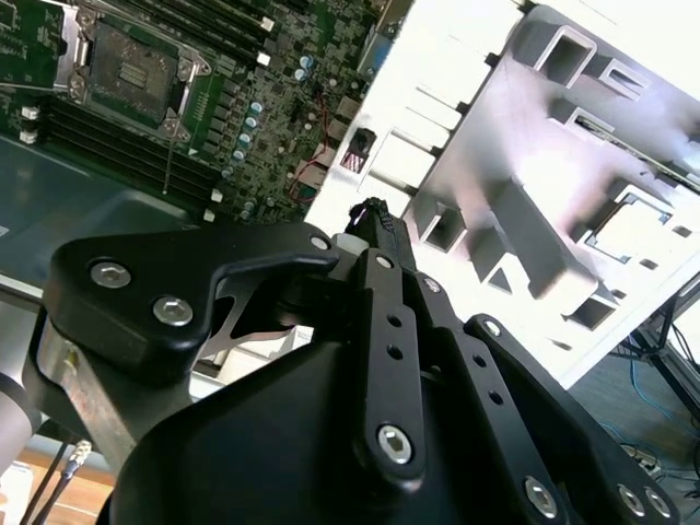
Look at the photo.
Q: Can you tell how far pixel column 609, row 403 is from the camera? (in mm)
A: 1689 mm
Q: From the camera's point of view, is pixel column 653, row 79 more than 200 mm away?
A: Yep
Q: Is pixel column 447, row 288 nearer than 990 mm to the camera or not?
A: Yep
Q: What's the camera depth reading for pixel column 672, row 351? (in mm)
A: 1133 mm
Q: How far into the scene is pixel column 549, row 141, counting from the camera? (in mm)
A: 347 mm
